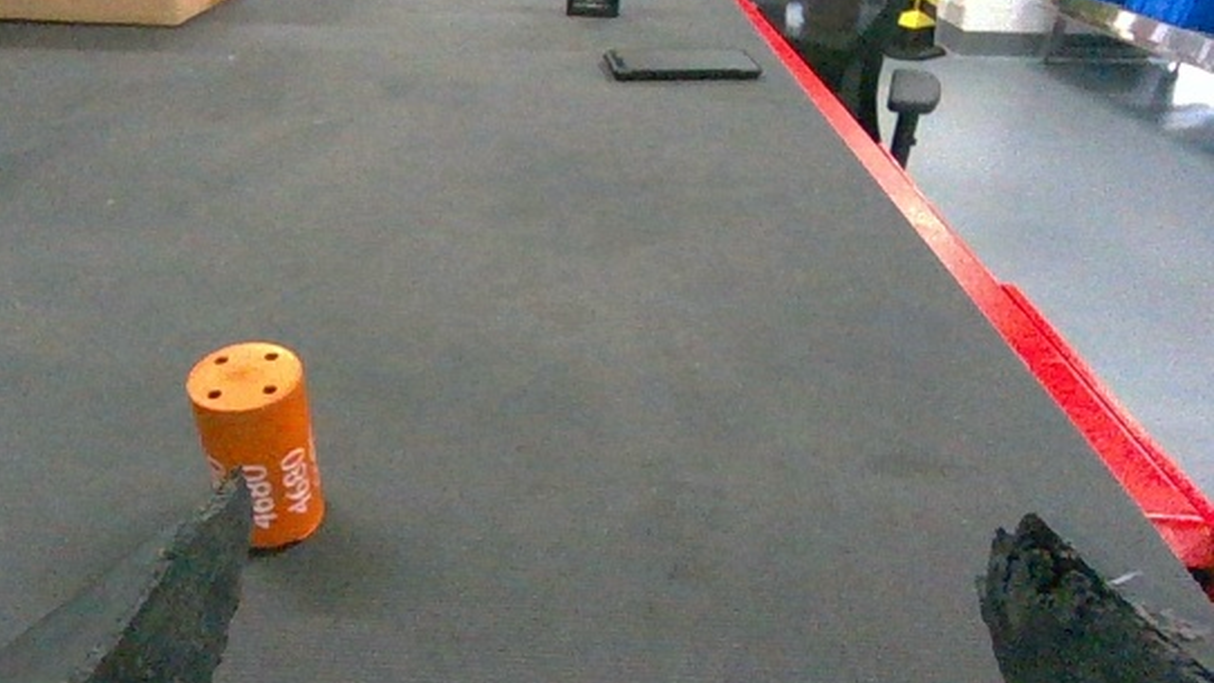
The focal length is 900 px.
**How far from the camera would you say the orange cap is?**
It's roughly 34.9 centimeters from the lens.

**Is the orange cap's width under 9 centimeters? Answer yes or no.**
yes

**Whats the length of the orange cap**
That's around 8.8 centimeters.

